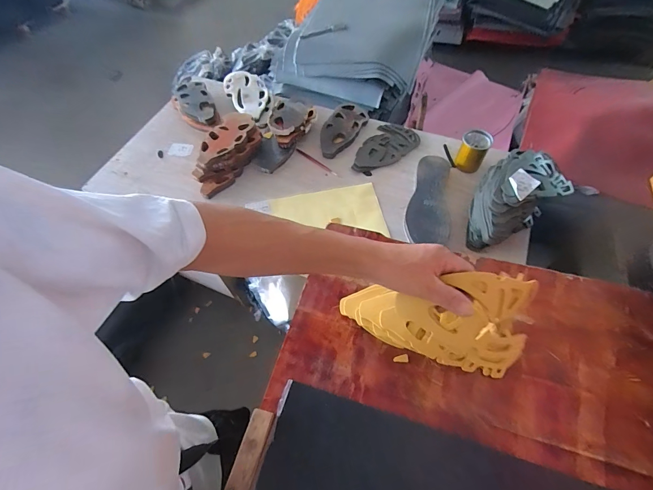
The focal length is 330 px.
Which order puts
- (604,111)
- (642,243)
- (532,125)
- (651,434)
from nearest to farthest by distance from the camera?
(651,434) → (642,243) → (604,111) → (532,125)

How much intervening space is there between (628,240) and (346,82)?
4.210 feet

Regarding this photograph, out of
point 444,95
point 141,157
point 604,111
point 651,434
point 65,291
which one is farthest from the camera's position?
point 444,95

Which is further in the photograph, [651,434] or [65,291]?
[651,434]

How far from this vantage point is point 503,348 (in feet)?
1.285

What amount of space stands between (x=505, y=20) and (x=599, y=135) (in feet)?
4.243

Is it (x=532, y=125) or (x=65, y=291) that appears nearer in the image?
(x=65, y=291)

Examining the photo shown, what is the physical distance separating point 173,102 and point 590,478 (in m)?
1.358

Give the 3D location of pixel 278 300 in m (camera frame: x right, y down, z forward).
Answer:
(-0.174, 0.201, 1.174)

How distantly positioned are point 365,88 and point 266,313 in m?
1.110

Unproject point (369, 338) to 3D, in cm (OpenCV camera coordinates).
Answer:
(7.3, 15.9, 55.6)

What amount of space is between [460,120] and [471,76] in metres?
0.348

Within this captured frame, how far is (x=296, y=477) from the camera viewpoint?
0.469 metres

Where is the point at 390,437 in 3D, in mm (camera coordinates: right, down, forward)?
(93, 282, 479)

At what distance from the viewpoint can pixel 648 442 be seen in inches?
18.00

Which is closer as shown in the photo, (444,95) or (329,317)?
(329,317)

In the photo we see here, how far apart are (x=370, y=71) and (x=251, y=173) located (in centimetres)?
89.3

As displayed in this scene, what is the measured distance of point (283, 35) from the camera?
2.289 m

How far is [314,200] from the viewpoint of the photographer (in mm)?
900

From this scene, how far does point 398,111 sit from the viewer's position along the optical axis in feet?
5.590

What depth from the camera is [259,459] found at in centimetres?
46.0

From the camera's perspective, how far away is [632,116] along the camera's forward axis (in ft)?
4.323

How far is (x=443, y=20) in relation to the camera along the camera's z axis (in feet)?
7.325
